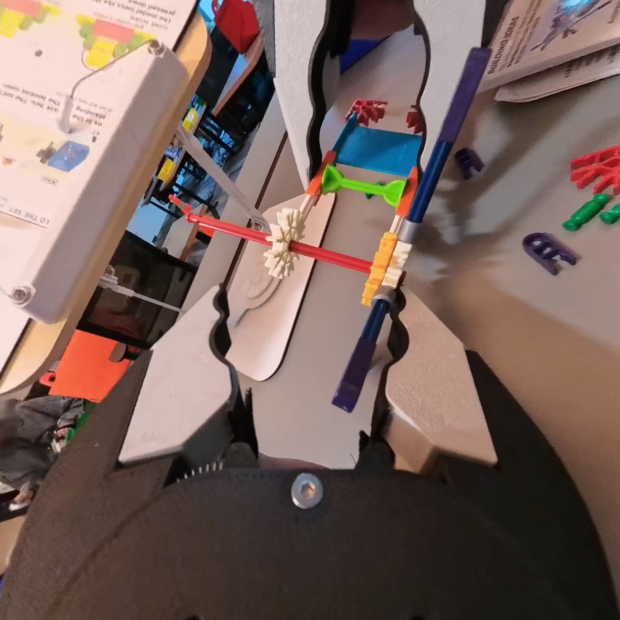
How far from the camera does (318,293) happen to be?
9.60 inches

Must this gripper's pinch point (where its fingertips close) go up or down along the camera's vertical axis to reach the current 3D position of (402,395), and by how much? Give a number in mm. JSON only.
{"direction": "down", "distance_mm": 39}

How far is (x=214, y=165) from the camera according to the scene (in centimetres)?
25.7

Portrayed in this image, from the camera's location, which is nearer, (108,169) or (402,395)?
(402,395)

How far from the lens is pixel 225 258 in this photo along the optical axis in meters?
0.45

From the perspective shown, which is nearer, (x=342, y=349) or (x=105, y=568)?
(x=105, y=568)

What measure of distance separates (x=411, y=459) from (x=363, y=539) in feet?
0.09

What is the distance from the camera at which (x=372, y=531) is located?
44mm

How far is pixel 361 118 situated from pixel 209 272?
15.15 inches

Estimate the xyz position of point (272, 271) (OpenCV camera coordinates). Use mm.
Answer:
(-20, -21, 142)

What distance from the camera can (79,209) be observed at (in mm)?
166

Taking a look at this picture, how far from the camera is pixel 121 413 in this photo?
0.07 meters

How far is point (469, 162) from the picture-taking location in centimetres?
17.3

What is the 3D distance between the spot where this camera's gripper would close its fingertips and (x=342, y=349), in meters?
0.07

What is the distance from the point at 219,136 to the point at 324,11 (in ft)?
17.81

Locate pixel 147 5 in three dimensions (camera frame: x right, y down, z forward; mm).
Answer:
(-132, -247, 211)

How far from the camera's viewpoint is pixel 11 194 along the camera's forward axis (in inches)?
7.44

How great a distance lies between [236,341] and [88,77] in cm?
26.0

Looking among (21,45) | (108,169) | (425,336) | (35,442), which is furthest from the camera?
(35,442)

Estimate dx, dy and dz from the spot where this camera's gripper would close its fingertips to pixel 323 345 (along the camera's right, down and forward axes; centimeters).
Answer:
(1.1, 4.5, 6.5)

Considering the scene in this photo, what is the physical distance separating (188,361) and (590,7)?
26.1 centimetres

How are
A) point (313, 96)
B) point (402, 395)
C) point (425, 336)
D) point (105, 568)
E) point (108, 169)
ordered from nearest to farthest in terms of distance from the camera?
point (105, 568) → point (402, 395) → point (425, 336) → point (313, 96) → point (108, 169)

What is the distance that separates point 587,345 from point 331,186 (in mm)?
145

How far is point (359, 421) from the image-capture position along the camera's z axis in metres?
0.17

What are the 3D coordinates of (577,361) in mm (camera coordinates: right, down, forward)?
(113, 22, 110)

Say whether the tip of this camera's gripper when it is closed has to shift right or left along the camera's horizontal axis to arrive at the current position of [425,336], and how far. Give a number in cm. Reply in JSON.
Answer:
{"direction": "right", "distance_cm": 4.1}

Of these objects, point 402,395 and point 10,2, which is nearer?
point 402,395
